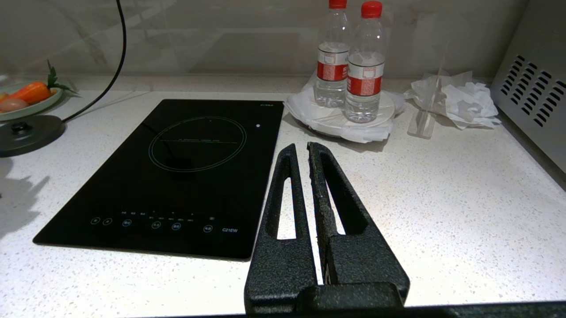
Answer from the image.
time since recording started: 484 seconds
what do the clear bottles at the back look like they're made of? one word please plastic
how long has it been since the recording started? it's been 484 seconds since the recording started.
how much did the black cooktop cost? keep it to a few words can't tell from the photo
how much deeper in the frame is point (x=88, y=176) than point (x=110, y=295)
(in centimeters) 16.8
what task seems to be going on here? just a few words a gripper working over a kitchen counter
